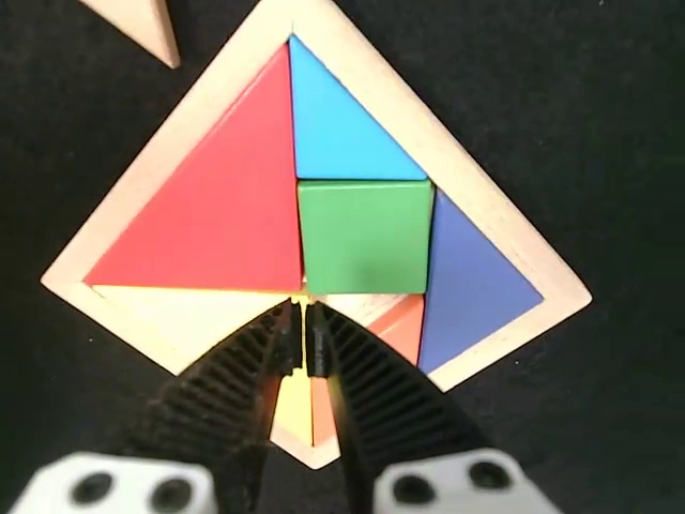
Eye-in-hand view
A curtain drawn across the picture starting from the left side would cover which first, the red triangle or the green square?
the red triangle
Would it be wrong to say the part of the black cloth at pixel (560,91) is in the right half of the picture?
no
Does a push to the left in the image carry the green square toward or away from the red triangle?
toward
